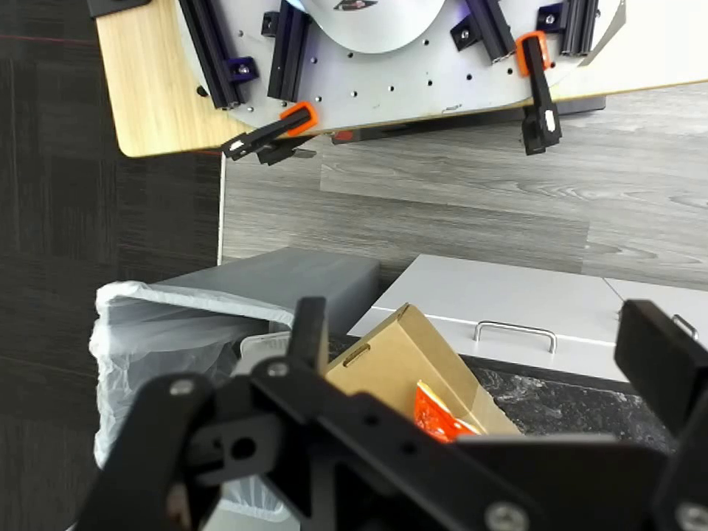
how far is it the lined bin seen at <120, 295> to the surface at <425, 170>
If something is missing from the image, reply None.
86.0 cm
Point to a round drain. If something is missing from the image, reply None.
None
